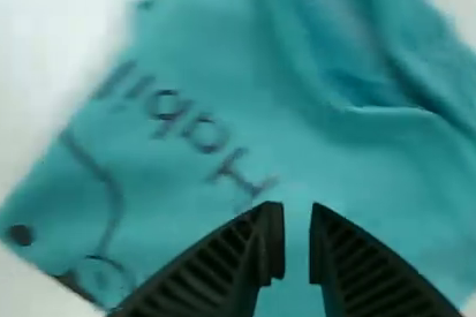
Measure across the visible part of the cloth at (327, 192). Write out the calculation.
Actual size ≈ 16.4 cm
Edges: (129, 44), (467, 298)
Size in pixels = √((467 − 129)² + (298 − 44)²) = 423 px
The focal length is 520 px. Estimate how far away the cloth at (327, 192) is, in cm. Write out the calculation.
Depth = focal length × actual size ÷ size in pixels = 520 × 16.4 ÷ 423 = 20.2 cm
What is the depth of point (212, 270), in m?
0.11
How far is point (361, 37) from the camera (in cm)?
18.0
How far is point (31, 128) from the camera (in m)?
0.20
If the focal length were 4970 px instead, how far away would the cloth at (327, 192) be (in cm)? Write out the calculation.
Depth = focal length × actual size ÷ size in pixels = 4970 × 16.4 ÷ 423 = 192.7 cm
